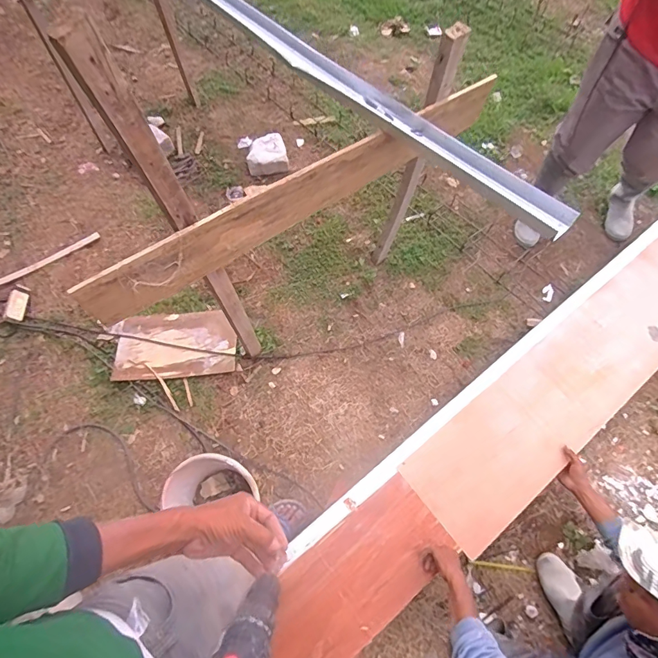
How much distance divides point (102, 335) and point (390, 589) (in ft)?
4.56

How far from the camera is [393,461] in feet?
4.23

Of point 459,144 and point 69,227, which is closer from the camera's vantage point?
point 459,144

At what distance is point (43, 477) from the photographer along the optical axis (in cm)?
145.1

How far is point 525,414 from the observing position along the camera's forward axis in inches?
52.72

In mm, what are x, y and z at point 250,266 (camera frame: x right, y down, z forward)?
(-348, -277, 1851)

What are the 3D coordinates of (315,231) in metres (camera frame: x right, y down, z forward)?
(-0.065, -0.458, 1.956)

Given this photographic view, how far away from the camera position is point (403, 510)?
4.016ft

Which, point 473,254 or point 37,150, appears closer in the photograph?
point 473,254

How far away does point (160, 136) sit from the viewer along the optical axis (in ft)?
6.95

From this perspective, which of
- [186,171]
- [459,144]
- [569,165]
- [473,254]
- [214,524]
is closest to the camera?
[214,524]

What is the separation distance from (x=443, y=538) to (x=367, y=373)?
63.0 cm

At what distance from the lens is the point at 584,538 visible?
132.0 centimetres

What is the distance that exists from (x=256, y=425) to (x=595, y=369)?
1189 mm

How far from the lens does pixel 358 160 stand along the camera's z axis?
1096 millimetres

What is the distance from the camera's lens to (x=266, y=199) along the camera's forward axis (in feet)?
3.28

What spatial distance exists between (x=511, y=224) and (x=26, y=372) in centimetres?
210.3

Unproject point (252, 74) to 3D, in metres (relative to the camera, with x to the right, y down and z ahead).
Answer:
(-0.432, -1.434, 2.354)

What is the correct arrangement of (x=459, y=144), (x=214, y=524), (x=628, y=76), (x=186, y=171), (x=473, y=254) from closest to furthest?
(x=214, y=524) < (x=459, y=144) < (x=628, y=76) < (x=473, y=254) < (x=186, y=171)

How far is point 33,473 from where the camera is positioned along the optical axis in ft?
4.74

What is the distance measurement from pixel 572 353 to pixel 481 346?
324 mm

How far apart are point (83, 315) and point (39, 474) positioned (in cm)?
61.9

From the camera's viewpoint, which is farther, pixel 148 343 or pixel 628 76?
pixel 148 343
